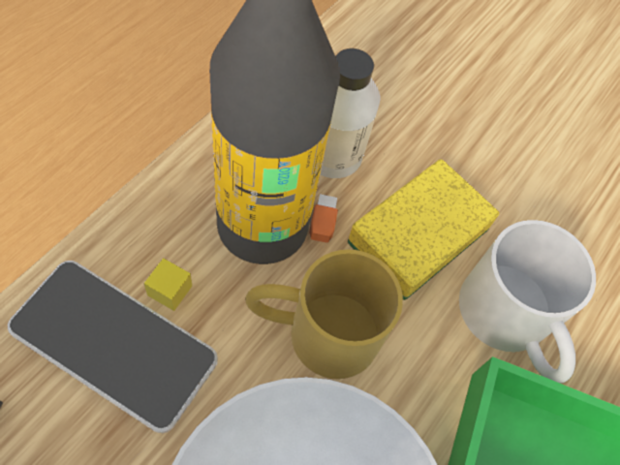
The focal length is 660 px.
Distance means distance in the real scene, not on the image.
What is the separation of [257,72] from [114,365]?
0.244 m

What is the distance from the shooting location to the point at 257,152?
1.285 ft

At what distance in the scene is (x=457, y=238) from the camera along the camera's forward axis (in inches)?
20.54

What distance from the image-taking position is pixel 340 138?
0.521 metres

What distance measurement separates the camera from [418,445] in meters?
0.425

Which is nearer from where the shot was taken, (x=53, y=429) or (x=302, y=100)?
(x=302, y=100)

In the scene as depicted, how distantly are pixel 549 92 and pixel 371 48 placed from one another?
18.0cm

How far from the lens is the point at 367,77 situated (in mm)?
480

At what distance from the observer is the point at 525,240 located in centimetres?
50.4

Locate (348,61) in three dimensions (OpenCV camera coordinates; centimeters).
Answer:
(2.8, -12.6, 48.4)

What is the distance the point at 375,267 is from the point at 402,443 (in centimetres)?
11.8

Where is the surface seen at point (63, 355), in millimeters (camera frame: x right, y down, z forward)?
(-176, 88, 469)

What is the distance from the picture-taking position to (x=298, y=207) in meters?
0.463

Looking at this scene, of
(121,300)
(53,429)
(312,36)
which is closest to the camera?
(312,36)

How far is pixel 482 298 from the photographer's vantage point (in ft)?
1.583

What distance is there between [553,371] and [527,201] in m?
0.171

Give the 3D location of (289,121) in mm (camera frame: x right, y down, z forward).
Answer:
(-12, -62, 366)

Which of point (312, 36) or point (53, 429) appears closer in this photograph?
point (312, 36)

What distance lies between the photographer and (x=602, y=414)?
460 mm

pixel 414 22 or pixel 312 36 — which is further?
pixel 414 22

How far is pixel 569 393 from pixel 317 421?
17.6cm

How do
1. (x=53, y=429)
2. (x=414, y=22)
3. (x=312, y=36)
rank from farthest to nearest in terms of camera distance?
(x=414, y=22) → (x=53, y=429) → (x=312, y=36)

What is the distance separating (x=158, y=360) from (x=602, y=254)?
37.9cm
